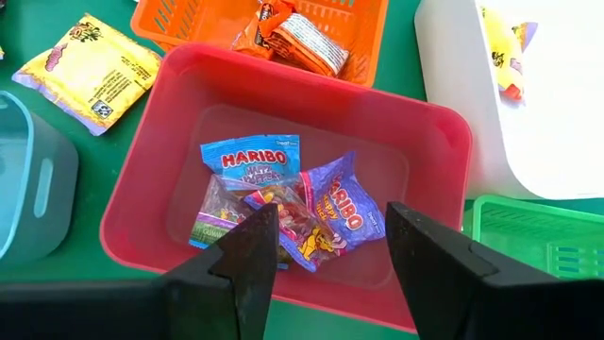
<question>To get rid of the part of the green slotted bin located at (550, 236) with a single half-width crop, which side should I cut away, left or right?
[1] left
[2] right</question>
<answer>[2]</answer>
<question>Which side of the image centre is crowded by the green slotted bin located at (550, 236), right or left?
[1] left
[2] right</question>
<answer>[2]</answer>
